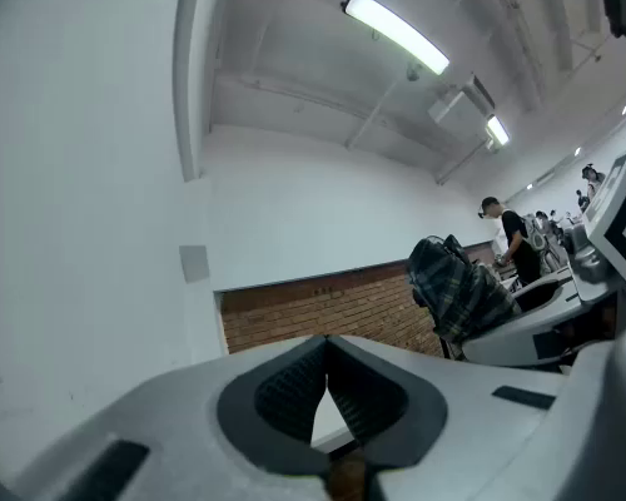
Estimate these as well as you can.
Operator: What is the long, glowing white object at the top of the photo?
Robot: It is a ceiling light.
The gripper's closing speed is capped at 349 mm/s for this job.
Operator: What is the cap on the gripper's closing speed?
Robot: 349 mm/s
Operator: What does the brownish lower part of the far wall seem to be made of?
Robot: It seems to be made of bricks.
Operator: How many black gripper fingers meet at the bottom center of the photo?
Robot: Two.
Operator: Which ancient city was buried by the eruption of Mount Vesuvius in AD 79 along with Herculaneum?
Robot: Pompeii was buried along with Herculaneum.
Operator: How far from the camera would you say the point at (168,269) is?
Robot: Roughly 2.4 feet.
